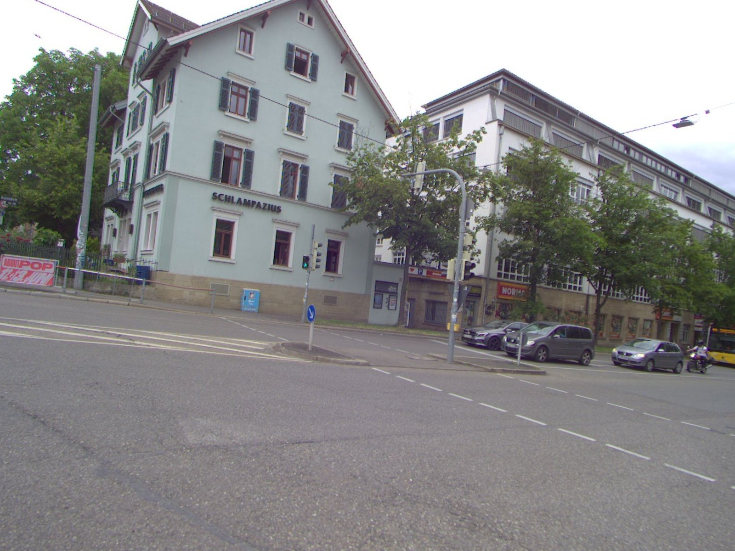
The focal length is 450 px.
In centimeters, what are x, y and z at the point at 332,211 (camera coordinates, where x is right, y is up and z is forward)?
(-193, 341, 2537)

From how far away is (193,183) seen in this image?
70.1ft

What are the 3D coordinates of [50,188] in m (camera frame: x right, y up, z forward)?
(-22.99, 6.03, 33.22)

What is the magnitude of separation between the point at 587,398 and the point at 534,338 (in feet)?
26.2

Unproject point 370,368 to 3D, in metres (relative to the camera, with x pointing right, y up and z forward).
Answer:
(0.08, -1.95, 9.84)

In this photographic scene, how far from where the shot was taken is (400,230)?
2383 centimetres

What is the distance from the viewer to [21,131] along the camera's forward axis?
115 feet

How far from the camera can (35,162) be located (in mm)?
34049

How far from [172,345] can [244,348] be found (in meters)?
1.56

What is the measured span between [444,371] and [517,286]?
24.7 meters

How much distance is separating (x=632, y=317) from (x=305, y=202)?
3572 cm

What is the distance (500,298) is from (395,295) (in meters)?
9.45

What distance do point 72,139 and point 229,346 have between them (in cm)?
3563

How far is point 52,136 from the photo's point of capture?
33.7m

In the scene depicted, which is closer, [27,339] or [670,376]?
[27,339]

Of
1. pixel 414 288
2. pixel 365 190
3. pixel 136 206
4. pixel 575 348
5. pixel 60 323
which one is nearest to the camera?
pixel 60 323

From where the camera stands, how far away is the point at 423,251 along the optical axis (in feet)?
77.3

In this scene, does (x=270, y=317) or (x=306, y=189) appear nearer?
(x=270, y=317)

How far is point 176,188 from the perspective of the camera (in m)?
20.9

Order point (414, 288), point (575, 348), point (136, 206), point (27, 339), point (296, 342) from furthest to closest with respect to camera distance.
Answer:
point (414, 288), point (136, 206), point (575, 348), point (296, 342), point (27, 339)

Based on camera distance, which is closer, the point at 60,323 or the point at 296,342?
the point at 60,323

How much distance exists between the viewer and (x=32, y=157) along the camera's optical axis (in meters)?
34.0

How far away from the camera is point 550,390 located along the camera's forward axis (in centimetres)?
1053
